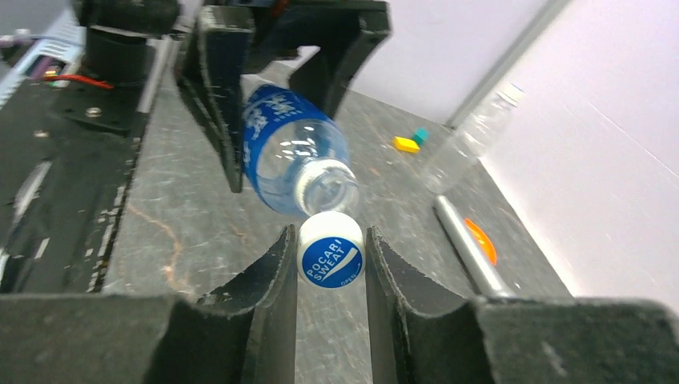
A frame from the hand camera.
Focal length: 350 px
Q1. Work out how far the gripper fingertips are from the white cap seen at (x=331, y=250). In millimeters, please.
A1. 19 mm

